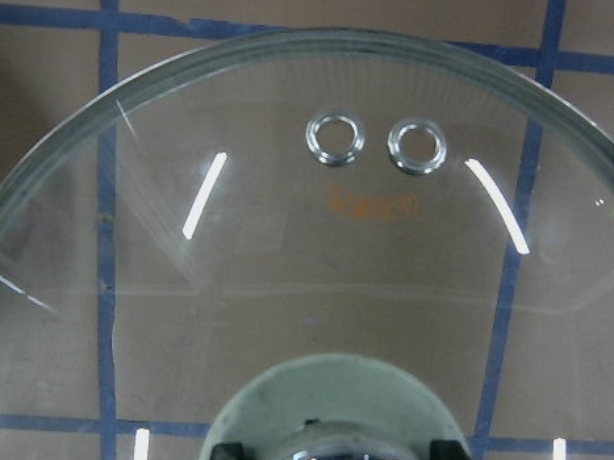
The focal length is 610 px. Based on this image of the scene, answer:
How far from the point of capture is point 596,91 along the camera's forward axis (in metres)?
0.345

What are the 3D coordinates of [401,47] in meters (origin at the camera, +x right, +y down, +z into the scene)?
(0.027, -0.051, 0.176)

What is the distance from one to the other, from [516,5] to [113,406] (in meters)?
0.317

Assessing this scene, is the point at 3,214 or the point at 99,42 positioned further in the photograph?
the point at 99,42

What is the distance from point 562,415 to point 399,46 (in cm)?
28.5

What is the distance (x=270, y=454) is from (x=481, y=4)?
0.911 feet

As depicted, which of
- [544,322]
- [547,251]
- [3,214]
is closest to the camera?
[3,214]

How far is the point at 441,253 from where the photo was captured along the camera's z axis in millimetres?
329

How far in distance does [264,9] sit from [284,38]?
0.523ft

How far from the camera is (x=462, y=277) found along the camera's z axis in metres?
0.342

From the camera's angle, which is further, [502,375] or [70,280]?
[502,375]

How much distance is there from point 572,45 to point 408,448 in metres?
0.279

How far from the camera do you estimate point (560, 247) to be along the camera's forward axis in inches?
12.97

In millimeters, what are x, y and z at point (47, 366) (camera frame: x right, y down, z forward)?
(-144, 75, 333)

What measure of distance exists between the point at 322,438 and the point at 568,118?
0.119m

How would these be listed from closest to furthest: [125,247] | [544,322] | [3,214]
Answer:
1. [3,214]
2. [125,247]
3. [544,322]

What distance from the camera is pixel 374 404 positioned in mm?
144

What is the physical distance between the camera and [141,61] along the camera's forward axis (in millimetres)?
324

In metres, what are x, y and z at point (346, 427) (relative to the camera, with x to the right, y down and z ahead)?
(0.009, 0.044, 0.135)

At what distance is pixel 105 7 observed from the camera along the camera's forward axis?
31.6cm

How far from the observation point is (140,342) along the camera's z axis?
34.0 centimetres

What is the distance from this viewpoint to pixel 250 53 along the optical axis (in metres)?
0.176

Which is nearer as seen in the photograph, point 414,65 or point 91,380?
point 414,65
